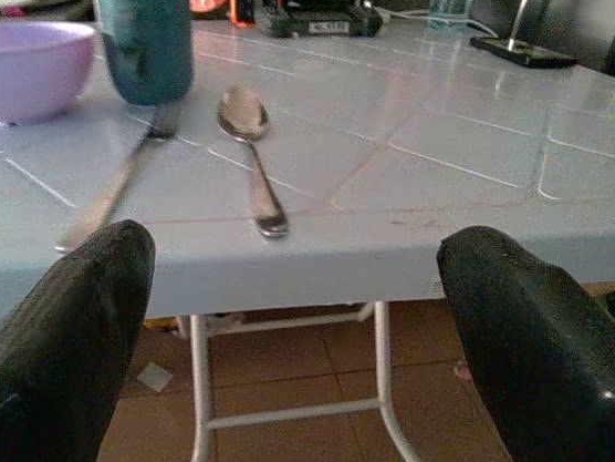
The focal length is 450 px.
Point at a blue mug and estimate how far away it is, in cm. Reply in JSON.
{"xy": [146, 34], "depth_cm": 34.6}
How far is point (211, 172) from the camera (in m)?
0.291
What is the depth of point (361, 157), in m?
0.318
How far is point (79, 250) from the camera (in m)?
0.079
